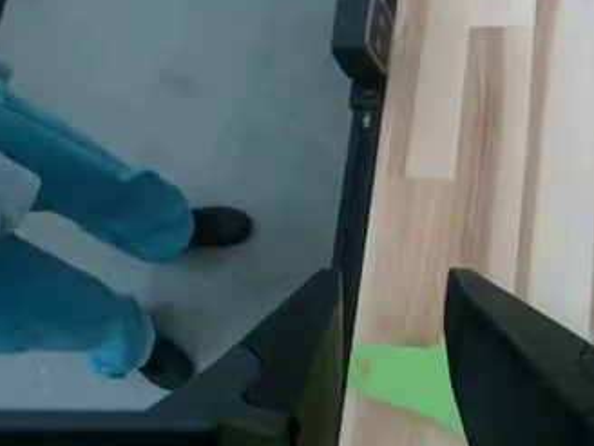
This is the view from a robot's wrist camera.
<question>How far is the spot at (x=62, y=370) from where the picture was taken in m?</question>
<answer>Around 1.456 metres.</answer>
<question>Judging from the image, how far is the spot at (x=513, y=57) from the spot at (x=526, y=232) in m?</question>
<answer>Estimated: 0.120 metres.</answer>
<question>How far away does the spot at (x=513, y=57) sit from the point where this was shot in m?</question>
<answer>That's 0.382 metres.</answer>
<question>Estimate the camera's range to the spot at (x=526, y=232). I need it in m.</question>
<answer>Roughly 0.357 metres.</answer>
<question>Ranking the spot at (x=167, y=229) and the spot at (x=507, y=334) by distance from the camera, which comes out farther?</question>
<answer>Looks like the spot at (x=167, y=229).</answer>
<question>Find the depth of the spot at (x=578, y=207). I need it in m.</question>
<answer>Depth: 0.348 metres.</answer>
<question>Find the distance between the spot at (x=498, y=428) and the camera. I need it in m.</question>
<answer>Around 0.078 metres.</answer>
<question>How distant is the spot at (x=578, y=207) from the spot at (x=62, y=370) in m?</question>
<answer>Approximately 1.371 metres.</answer>
